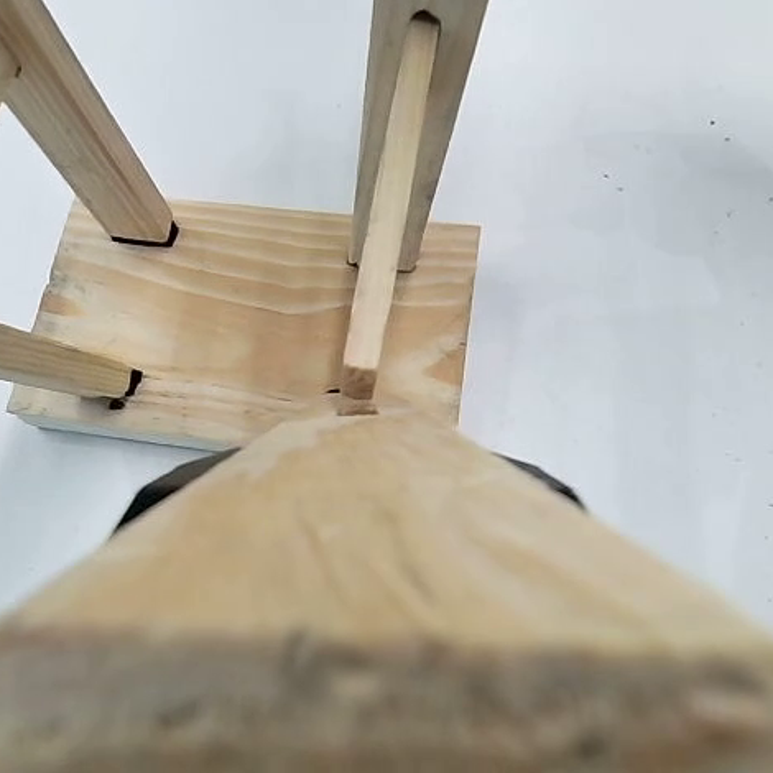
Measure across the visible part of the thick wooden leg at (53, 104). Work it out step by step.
Real size ≈ 3.0 cm
Endpoints: (24, 127), (88, 77)
Size in the image = √((88 - 24)² + (127 - 77)²) = 81 px
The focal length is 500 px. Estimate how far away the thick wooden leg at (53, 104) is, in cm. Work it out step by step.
Distance = focal length × real size / size in the image = 500 × 3.0 / 81 = 18.5 cm
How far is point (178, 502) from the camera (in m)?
0.068
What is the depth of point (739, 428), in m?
0.259
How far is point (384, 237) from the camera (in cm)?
12.0
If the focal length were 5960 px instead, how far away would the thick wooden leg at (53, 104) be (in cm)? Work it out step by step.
Distance = focal length × real size / size in the image = 5960 × 3.0 / 81 = 220.7 cm
